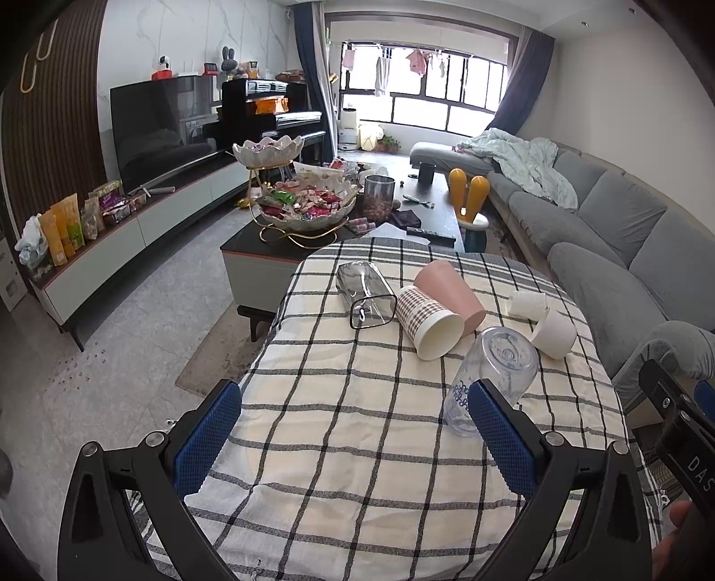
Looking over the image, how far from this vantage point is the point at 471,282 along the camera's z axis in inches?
19.00

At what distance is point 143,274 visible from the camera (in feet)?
4.123

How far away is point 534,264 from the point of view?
117.9 cm

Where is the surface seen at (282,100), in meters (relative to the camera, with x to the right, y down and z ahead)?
(-0.636, -1.802, 1.883)

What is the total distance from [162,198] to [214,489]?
5.213 ft

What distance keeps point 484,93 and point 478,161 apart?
265.3 centimetres

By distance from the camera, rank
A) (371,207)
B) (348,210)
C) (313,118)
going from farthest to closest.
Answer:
(313,118) > (371,207) > (348,210)

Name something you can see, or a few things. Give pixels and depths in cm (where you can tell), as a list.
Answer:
- clear plastic cup [494, 380]
- tiered snack bowl [306, 206]: 70.3 cm
- checked paper cup [429, 322]: 31.4 cm
- pink cup [452, 291]: 36.8 cm
- coffee table [268, 250]: 69.8 cm
- desk [358, 469]: 23.6 cm

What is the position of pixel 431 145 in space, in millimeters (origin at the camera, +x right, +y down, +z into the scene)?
(789, -1610, 2392)

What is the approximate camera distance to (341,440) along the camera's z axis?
0.853 feet

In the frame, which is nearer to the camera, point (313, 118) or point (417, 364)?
point (417, 364)

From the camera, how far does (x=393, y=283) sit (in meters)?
0.466

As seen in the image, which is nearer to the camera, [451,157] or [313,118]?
[451,157]

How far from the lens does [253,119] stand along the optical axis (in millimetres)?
1823

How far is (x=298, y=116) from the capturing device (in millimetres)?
2171

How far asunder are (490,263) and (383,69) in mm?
4226

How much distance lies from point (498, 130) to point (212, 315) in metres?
3.040

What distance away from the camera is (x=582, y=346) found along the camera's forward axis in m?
0.368
